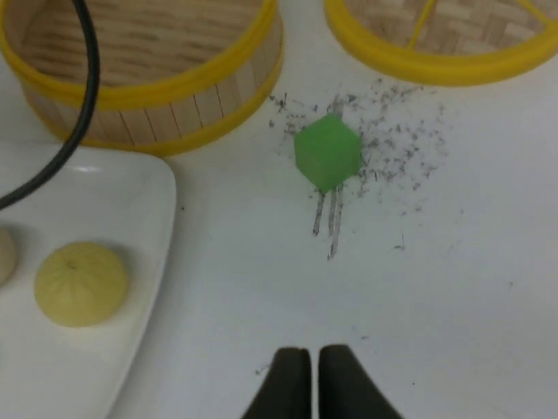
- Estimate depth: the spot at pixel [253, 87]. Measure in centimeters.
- approximately 47.9 cm
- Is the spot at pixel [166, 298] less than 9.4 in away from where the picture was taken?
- no
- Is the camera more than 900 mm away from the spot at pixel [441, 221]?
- no
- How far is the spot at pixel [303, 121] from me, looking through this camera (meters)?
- approximately 0.486 m
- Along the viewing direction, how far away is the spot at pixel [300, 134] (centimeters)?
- approximately 43.3 cm
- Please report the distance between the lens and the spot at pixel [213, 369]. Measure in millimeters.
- approximately 376 mm
